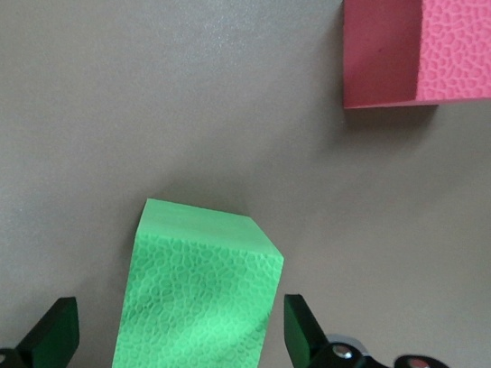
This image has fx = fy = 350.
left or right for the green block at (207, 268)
right
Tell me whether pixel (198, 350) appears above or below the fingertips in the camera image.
below
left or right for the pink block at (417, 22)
right
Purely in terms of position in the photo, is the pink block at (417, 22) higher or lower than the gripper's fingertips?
higher
